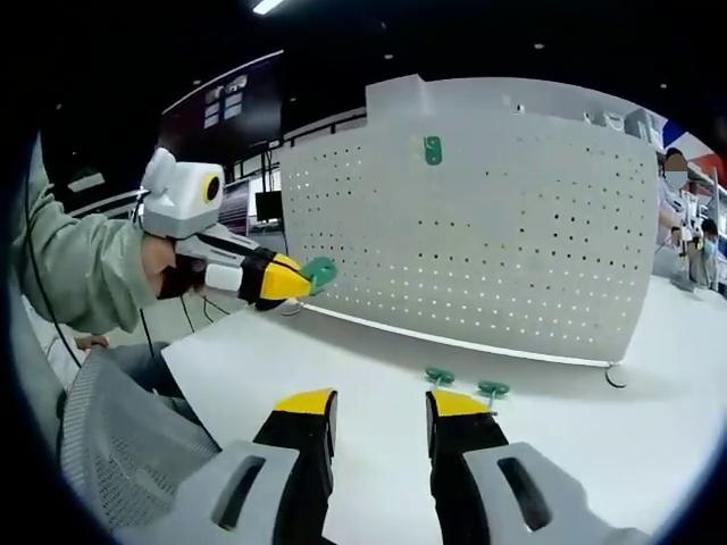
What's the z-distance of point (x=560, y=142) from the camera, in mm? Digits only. 212
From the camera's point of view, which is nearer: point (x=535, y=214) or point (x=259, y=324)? point (x=535, y=214)
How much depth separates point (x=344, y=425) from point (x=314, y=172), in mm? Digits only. 176
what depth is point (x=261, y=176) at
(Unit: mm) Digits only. 4809
